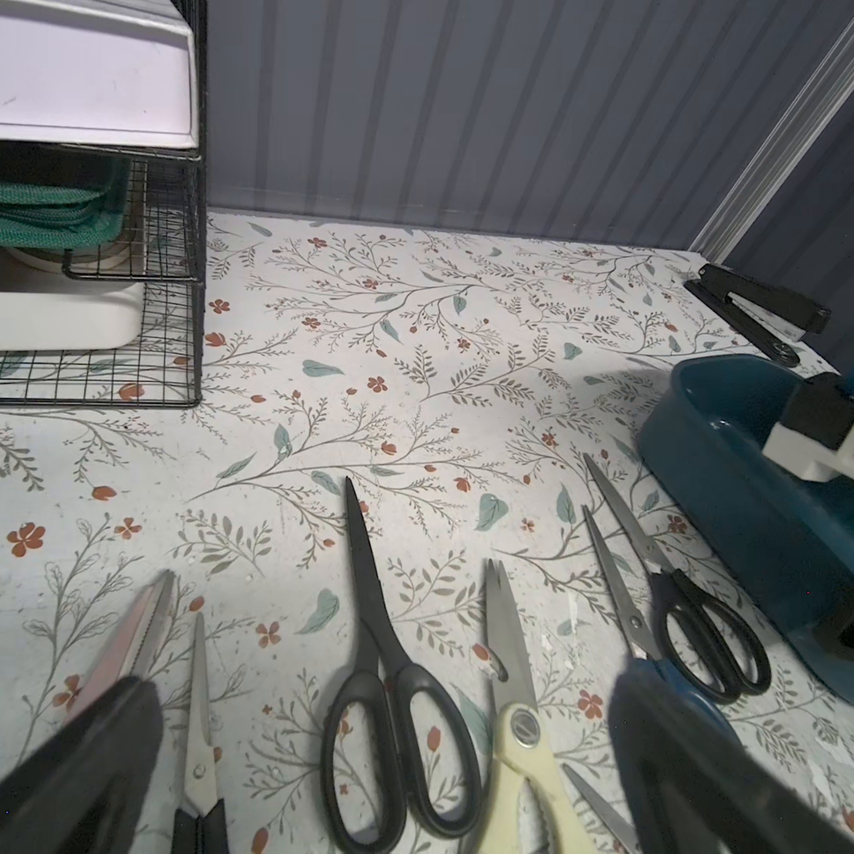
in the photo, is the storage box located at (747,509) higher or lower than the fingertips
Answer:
Higher
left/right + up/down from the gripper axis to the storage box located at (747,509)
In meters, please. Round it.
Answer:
Right by 0.24 m, down by 0.10 m
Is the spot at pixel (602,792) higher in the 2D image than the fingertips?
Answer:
No
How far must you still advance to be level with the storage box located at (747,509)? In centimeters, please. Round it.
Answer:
19 cm
